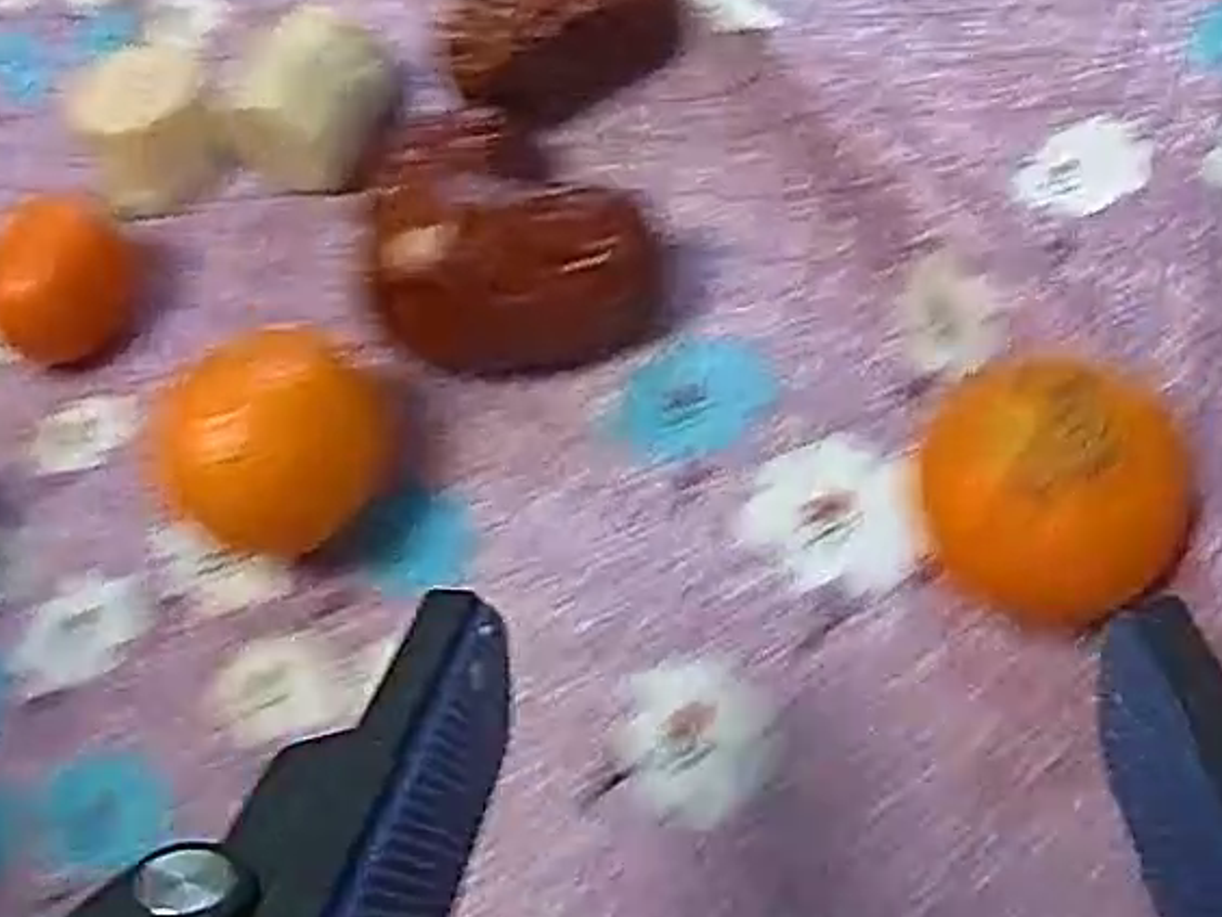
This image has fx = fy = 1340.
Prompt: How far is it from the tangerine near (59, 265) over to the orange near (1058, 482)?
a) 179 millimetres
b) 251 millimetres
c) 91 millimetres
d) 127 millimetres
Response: a

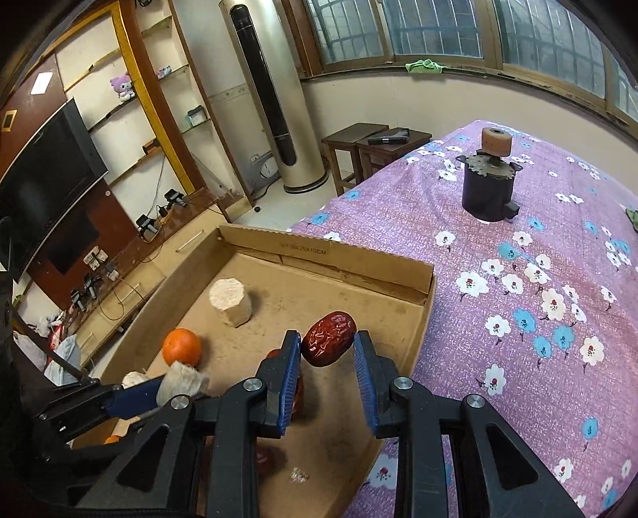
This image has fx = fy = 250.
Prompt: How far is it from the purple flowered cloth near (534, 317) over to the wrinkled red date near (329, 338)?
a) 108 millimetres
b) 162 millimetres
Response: b

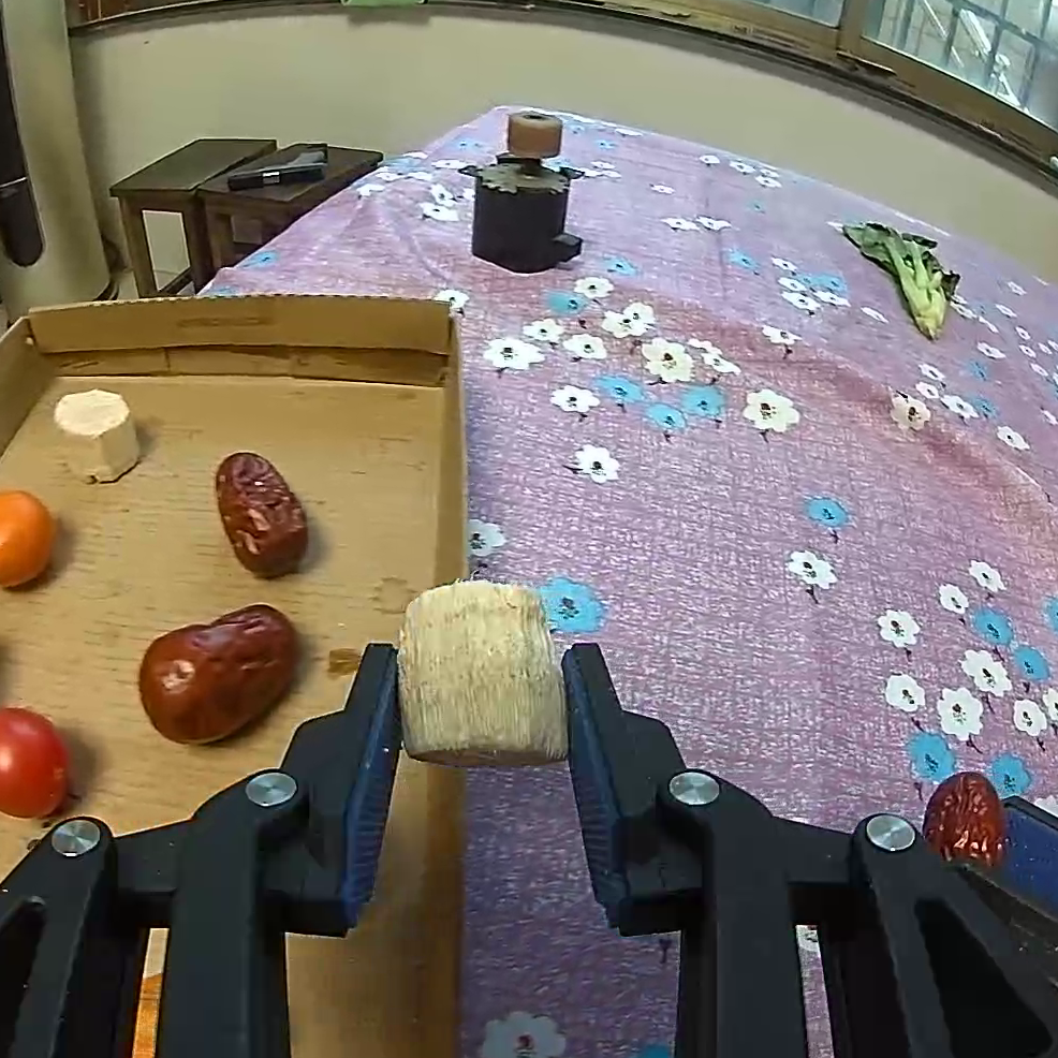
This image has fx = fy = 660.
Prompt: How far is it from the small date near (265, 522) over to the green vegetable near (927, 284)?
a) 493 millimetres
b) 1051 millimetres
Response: a

